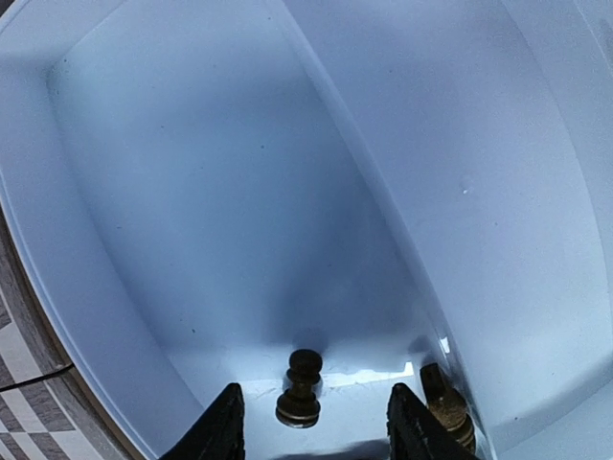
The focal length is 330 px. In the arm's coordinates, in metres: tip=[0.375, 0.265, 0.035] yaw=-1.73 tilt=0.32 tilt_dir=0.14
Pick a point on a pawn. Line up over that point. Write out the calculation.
Pawn: at (299, 407)
Going straight down, the gripper lands at: (319, 380)
Offset right in the picture ≈ -0.007 m
Offset up in the picture ≈ -0.008 m
Picture right, in the arm's axes = (cos(yaw), sin(yaw)) = (cos(-1.73), sin(-1.73)) = (-0.159, -0.987)
Picture up, in the arm's axes = (-sin(yaw), cos(yaw)) = (0.987, -0.159)
Move = offset right × picture right + offset up × picture up = -0.007 × (-0.159, -0.987) + (-0.008) × (0.987, -0.159) = (-0.007, 0.008) m
New position = tip + move = (0.375, 0.265) + (-0.007, 0.008) = (0.368, 0.273) m
Distance to move = √((-0.007)² + 0.008²) = 0.011 m
Lined up to begin with (within 0.02 m)? 0.011 < 0.02, so yes
